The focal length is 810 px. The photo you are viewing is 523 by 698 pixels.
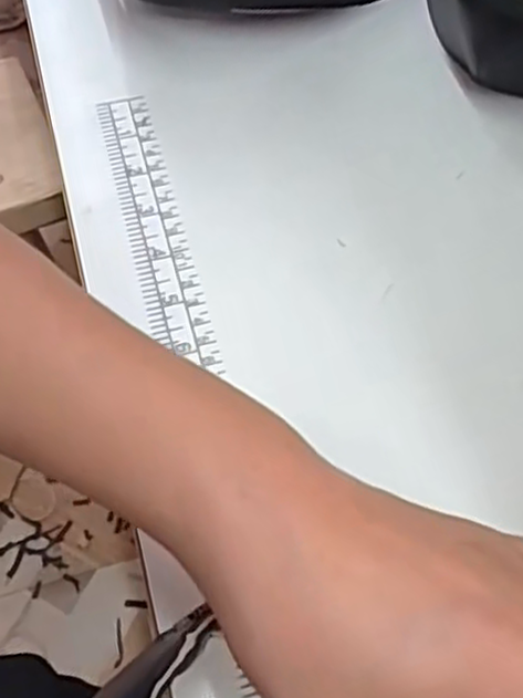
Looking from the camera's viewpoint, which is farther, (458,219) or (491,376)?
(458,219)

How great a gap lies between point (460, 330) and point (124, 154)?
0.177 metres

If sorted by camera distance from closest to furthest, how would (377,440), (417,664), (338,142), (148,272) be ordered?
(417,664) → (377,440) → (148,272) → (338,142)

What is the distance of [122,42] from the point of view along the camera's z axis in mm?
419

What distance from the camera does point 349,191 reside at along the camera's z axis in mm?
380

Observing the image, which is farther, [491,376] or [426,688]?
[491,376]

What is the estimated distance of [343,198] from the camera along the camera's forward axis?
0.379 meters

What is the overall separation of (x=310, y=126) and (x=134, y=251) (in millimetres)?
110

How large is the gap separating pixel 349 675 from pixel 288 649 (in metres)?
0.015

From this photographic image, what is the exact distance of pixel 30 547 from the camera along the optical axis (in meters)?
1.053

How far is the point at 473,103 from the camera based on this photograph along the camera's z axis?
41.5 centimetres

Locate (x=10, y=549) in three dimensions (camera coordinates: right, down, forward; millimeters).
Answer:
(-329, 260, 1052)

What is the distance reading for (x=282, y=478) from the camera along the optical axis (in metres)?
0.211

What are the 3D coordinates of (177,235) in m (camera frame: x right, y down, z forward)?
(-0.039, -0.053, 0.365)

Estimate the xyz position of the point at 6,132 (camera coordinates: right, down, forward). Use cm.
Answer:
(-24.5, -20.9, 75.4)

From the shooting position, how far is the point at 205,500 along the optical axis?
20.0cm

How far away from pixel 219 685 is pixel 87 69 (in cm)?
30.2

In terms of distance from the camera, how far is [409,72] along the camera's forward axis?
41.9 centimetres

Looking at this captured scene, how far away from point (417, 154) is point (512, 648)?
0.869 feet

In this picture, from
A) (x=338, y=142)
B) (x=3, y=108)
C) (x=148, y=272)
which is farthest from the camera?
(x=3, y=108)

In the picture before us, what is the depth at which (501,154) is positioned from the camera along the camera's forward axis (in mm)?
401

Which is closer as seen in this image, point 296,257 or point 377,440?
point 377,440

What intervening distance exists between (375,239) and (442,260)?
3.2 centimetres
